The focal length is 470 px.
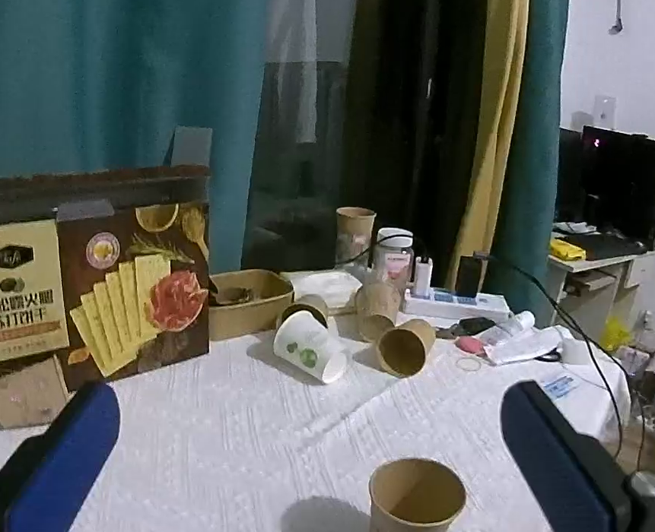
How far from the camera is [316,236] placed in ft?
5.36

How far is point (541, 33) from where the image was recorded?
3.574ft

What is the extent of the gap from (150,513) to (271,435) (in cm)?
16.9

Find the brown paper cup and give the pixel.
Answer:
(417,516)

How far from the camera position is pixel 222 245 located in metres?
0.73

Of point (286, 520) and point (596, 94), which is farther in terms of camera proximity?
point (596, 94)

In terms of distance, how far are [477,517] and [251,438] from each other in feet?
0.83

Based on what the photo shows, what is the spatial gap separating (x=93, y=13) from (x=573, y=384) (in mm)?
855

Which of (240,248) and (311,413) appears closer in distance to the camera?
(311,413)

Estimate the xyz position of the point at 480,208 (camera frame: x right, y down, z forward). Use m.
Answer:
(0.421, -0.155, 1.229)

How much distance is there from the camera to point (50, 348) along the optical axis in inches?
18.29

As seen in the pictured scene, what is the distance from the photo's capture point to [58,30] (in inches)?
17.94

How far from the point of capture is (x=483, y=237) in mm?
1284

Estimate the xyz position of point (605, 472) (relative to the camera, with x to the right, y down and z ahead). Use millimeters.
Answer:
(55, 41, 73)

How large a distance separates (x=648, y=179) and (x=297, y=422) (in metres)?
1.85

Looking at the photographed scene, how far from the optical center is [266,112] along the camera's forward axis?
162.7 cm

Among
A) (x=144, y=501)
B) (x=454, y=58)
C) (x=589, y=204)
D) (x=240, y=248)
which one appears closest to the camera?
(x=144, y=501)

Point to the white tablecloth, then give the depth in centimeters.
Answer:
(223, 478), 41.6 centimeters

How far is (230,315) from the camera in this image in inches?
26.24
